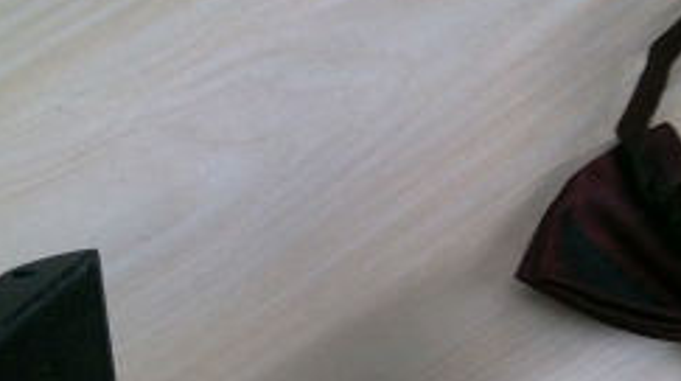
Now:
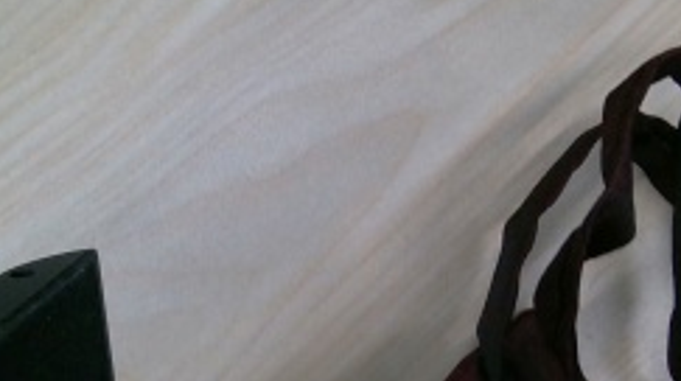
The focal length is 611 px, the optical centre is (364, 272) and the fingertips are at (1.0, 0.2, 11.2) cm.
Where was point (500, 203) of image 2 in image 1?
[642, 34]
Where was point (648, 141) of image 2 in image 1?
out of view
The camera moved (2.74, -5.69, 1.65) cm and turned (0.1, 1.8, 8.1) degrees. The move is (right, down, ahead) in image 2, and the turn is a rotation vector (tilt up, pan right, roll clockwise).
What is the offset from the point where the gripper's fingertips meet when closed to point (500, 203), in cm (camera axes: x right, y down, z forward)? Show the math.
In image 1: (642, 34)
Lens distortion: small
Without the rotation = (642, 34) rotated by (-0.1, -1.8, -8.1) degrees = (584, 3)
Shift in y = 3 − 203 = -200 px
Pixels from centre = 3 − 272 = -269 px
Depth = (focal length × move down − pixels from centre × move ahead) ÷ shift = (611 × (-5.69) − (-269) × 1.65) ÷ (-200) = (-3476.59 − (-443.85)) ÷ (-200) = -3032.74 ÷ (-200) = 15.2 cm
Right of the camera = (x − centre x) × depth ÷ focal length = (500 − 364) × 15.2 ÷ 611 = 3.4 cm
Down from the camera = (y − centre y) × depth ÷ focal length = (203 − 272) × 15.2 ÷ 611 = -1.7 cm
Offset = (right, down, depth) − fingertips = (3.4, -1.7, 15.2) − (1.0, 0.2, 11.2) = (2.4, -1.9, 4.0) cm
Would closing now pinch that exact spot? no
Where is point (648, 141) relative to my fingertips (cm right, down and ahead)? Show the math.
In image 1: out of view, so can't triangulate
Depth ≈ 14.5 cm
Right of the camera = (x − centre x) × depth ÷ focal length = (648 − 364) × 14.5 ÷ 611 = 6.7 cm
Down from the camera = (y − centre y) × depth ÷ focal length = (141 − 272) × 14.5 ÷ 611 = -3.1 cm
Offset = (right, down, depth) − fingertips = (6.7, -3.1, 14.5) − (1.0, 0.2, 11.2) = (5.7, -3.3, 3.3) cm
Would closing now pinch that exact spot? no
